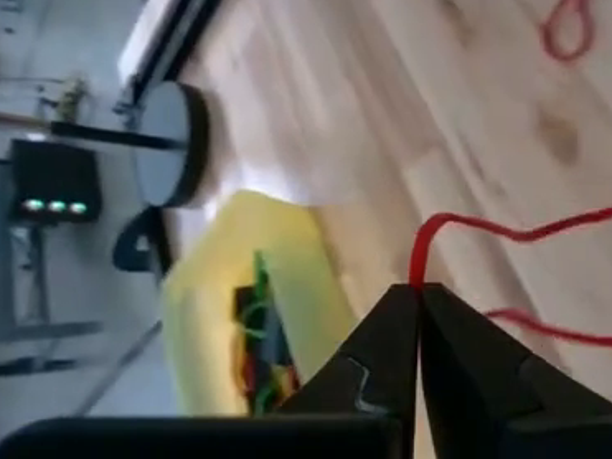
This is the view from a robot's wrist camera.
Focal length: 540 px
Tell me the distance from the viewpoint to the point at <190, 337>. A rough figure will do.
about 22 inches
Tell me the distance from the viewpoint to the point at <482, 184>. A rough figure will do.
about 13 inches
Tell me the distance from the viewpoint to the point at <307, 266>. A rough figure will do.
about 17 inches
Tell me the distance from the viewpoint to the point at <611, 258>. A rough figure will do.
about 10 inches
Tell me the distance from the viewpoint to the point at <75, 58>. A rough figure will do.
about 163 inches
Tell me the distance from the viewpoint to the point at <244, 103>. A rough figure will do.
about 22 inches
